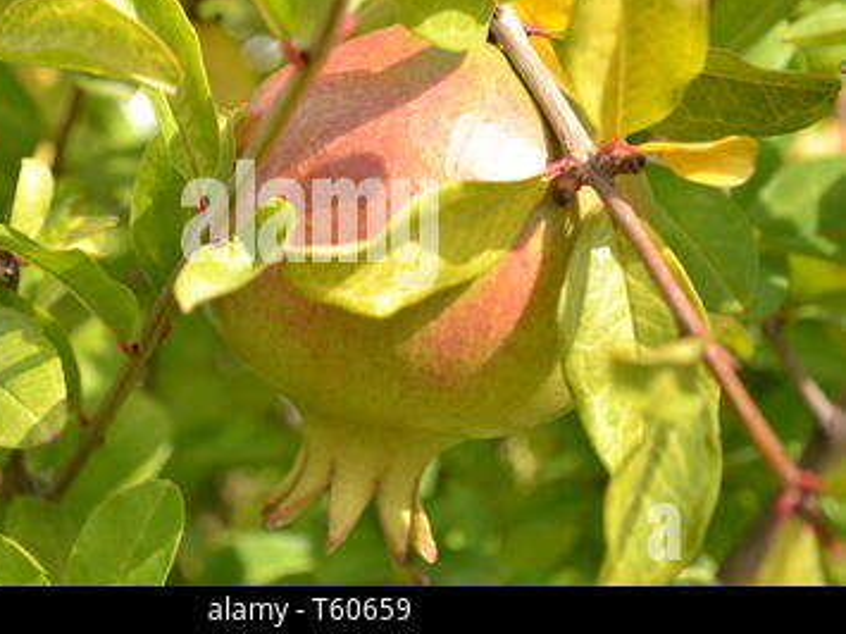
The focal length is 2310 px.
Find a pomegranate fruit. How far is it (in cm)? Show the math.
Location: (423, 342)
Opposite edges: (389, 547), (427, 46)
Size in pixels = √((427 - 389)² + (547 - 46)²) = 502 px
Actual size ≈ 10.2 cm
Depth = focal length × actual size / size in pixels = 2310 × 10.2 / 502 = 46.9 cm
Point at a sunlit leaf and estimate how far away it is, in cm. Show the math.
Location: (627, 418)
Opposite edges: (599, 213), (675, 575)
Size in pixels = √((675 - 599)² + (575 - 213)²) = 370 px
Actual size ≈ 6.8 cm
Depth = focal length × actual size / size in pixels = 2310 × 6.8 / 370 = 42.5 cm
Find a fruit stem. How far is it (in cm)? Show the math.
Location: (644, 251)
Opposite edges: (496, 13), (820, 532)
Size in pixels = √((820 - 496)² + (532 - 13)²) = 612 px
Actual size ≈ 12.0 cm
Depth = focal length × actual size / size in pixels = 2310 × 12.0 / 612 = 45.3 cm
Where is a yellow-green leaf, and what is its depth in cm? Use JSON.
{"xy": [75, 39], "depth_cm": 45.4}
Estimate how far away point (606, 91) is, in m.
0.453
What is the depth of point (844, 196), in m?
0.621
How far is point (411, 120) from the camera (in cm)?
46.3
